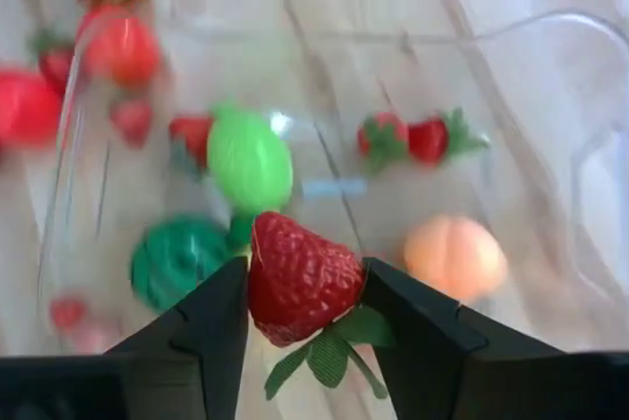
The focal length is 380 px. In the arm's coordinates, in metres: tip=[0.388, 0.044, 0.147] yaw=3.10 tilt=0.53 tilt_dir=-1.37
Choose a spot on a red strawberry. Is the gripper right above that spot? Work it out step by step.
Red strawberry: at (303, 274)
Going straight down, the gripper lands at: (315, 274)
Error right in the picture ≈ -0.002 m
Error up in the picture ≈ 0.000 m
Picture right, in the arm's axes = (cos(yaw), sin(yaw)) = (cos(3.10), sin(3.10)) = (-0.999, 0.042)
Picture up, in the arm's axes = (-sin(yaw), cos(yaw)) = (-0.042, -0.999)
Move = error right × picture right + error up × picture up = -0.002 × (-0.999, 0.042) + 0.000 × (-0.042, -0.999) = (0.002, 0.000) m
New position = tip + move = (0.388, 0.044) + (0.002, 0.000) = (0.390, 0.044) m
Length of the move = √(0.002² + 0.000²) = 0.002 m
Lined up (within 0.02 m)? 0.002 < 0.02, so yes
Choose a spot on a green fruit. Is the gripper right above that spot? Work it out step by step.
Green fruit: at (249, 158)
Going straight down, the gripper lands at: (315, 274)
Error right in the picture ≈ -0.043 m
Error up in the picture ≈ 0.066 m
Picture right, in the arm's axes = (cos(yaw), sin(yaw)) = (cos(3.10), sin(3.10)) = (-0.999, 0.042)
Picture up, in the arm's axes = (-sin(yaw), cos(yaw)) = (-0.042, -0.999)
Move = error right × picture right + error up × picture up = -0.043 × (-0.999, 0.042) + 0.066 × (-0.042, -0.999) = (0.040, -0.068) m
New position = tip + move = (0.388, 0.044) + (0.040, -0.068) = (0.428, -0.024) m
Length of the move = √(0.040² + (-0.068)²) = 0.079 m
Lined up (within 0.02 m)? 0.079 ≥ 0.02, so no
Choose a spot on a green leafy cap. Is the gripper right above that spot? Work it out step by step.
Green leafy cap: at (326, 357)
Going straight down, the gripper lands at: (315, 274)
Error right in the picture ≈ 0.003 m
Error up in the picture ≈ -0.021 m
Picture right, in the arm's axes = (cos(yaw), sin(yaw)) = (cos(3.10), sin(3.10)) = (-0.999, 0.042)
Picture up, in the arm's axes = (-sin(yaw), cos(yaw)) = (-0.042, -0.999)
Move = error right × picture right + error up × picture up = 0.003 × (-0.999, 0.042) + (-0.021) × (-0.042, -0.999) = (-0.002, 0.021) m
New position = tip + move = (0.388, 0.044) + (-0.002, 0.021) = (0.386, 0.065) m
Length of the move = √((-0.002)² + 0.021²) = 0.021 m
Lined up (within 0.02 m)? 0.021 ≥ 0.02, so no
